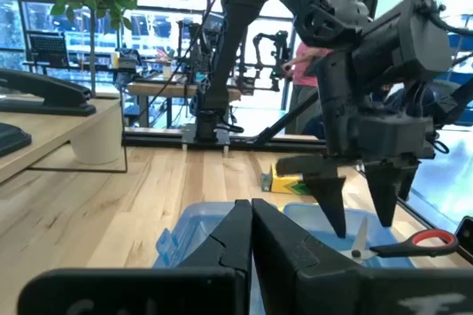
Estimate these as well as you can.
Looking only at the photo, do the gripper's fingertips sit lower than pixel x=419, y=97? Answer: Yes.
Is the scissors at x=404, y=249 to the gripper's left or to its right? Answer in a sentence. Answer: Relative to the gripper, the scissors at x=404, y=249 is on the right.
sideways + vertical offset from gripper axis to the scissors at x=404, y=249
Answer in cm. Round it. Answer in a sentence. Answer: To line the gripper up with the scissors at x=404, y=249 in its own frame, it should move 19cm to the right and 15cm down.
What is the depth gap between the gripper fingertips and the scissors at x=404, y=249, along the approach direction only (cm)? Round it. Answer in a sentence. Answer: The along-axis distance from the fingertips to the scissors at x=404, y=249 works out to 17cm.
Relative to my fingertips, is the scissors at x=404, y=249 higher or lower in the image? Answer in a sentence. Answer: The scissors at x=404, y=249 is lower in the image.
